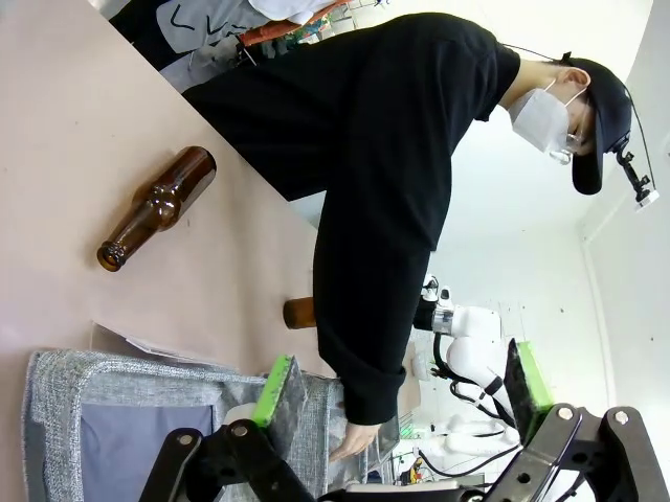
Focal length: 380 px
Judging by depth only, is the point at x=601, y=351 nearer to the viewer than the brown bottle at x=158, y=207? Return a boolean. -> False
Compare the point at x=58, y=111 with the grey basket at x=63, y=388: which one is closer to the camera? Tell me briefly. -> the grey basket at x=63, y=388
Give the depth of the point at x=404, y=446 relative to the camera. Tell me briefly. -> Depth: 193 cm.
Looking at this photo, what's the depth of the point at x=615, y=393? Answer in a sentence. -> I'd say 268 cm.
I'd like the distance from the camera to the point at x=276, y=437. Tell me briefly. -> Estimated at 10 cm.
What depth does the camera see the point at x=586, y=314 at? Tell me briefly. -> Approximately 304 cm.
